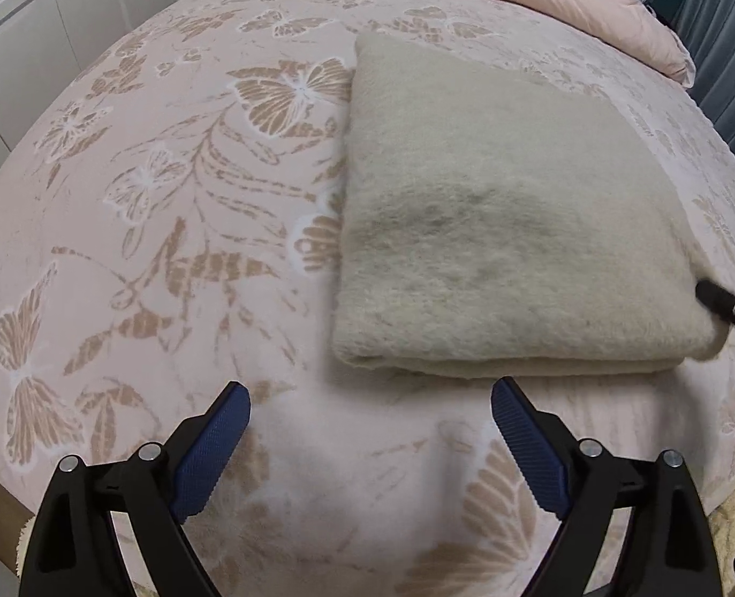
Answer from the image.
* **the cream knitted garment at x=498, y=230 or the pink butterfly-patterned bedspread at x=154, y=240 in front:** cream knitted garment
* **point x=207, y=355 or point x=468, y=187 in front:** point x=468, y=187
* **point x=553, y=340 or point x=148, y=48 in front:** point x=553, y=340
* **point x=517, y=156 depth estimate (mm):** 129
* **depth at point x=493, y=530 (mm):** 124
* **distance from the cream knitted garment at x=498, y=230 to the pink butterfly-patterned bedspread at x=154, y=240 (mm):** 184
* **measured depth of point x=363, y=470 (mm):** 132
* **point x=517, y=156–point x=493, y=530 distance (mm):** 179
